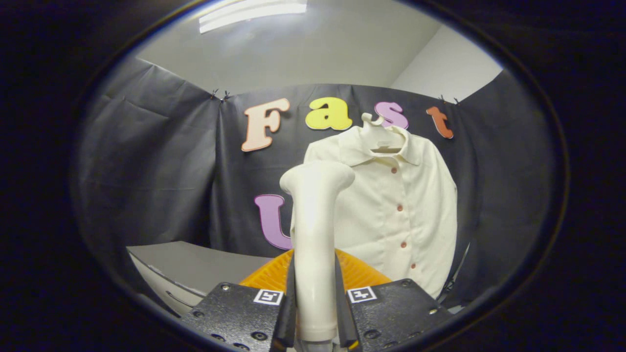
distance camera to the white steamer at (x=315, y=234) - 117 mm.
the cream shirt at (x=396, y=215) z-depth - 316 mm.
range to point (x=312, y=250) - 110 mm.
depth of point (x=195, y=126) - 600 mm.
